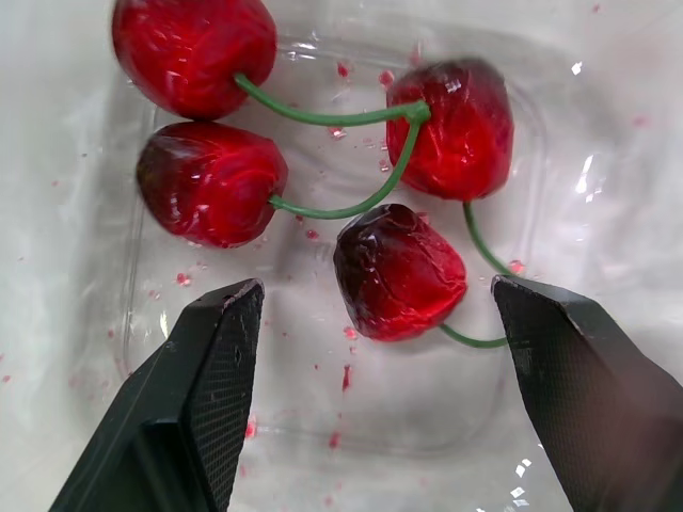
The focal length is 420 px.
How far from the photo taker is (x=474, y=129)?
0.08m

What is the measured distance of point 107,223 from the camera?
0.352 ft

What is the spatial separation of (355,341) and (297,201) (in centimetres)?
4.0

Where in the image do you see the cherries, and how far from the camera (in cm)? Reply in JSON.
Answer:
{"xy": [398, 273], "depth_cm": 9.1}

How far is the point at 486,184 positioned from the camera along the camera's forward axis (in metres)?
0.09

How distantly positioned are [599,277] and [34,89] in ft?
0.49

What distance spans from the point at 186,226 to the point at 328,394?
5.6 cm

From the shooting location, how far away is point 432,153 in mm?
83

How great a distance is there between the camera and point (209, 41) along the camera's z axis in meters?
0.08

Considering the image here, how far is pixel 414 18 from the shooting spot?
104 millimetres

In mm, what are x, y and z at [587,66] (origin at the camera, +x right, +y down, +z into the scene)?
(62, -48, 104)

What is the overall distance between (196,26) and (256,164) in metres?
0.03

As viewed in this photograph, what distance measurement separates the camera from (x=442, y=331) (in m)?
0.11

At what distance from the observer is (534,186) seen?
0.348 ft

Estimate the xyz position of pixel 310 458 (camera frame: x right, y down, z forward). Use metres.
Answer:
(-0.008, 0.053, 0.111)
